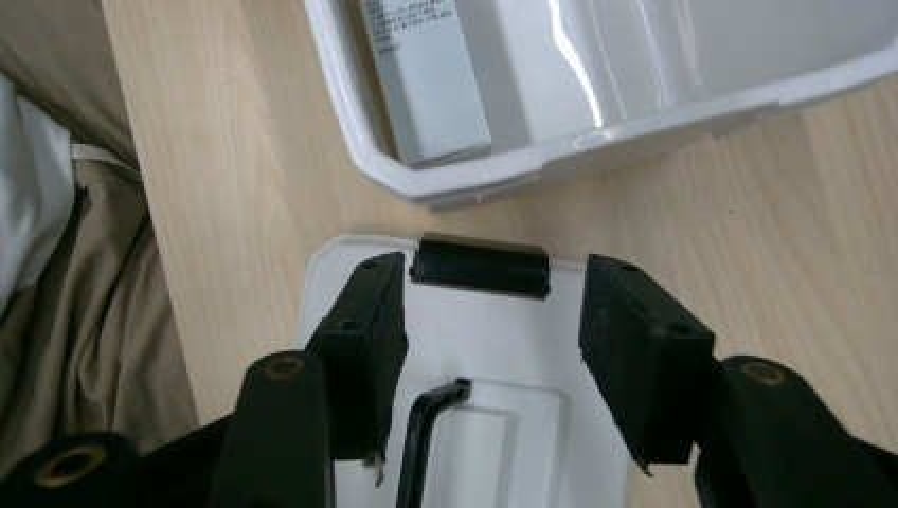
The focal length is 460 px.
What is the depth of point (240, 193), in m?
0.260
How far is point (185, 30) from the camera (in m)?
0.263
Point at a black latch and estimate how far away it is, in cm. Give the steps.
Position in the image: (481, 263)
Endpoints: (416, 256), (550, 274)
Span in the image = sqrt((550 - 416)**2 + (274 - 256)**2) = 135 px
True span ~ 6.8 cm
Distance = focal length * true span / span in the image = 460 * 6.8 / 135 = 23.2 cm
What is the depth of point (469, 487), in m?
0.229
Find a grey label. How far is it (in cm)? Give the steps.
Position in the image: (424, 81)
Endpoints: (382, 87), (471, 65)
Span in the image = sqrt((471 - 382)**2 + (87 - 65)**2) = 92 px
True span ~ 3.4 cm
Distance = focal length * true span / span in the image = 460 * 3.4 / 92 = 17.0 cm
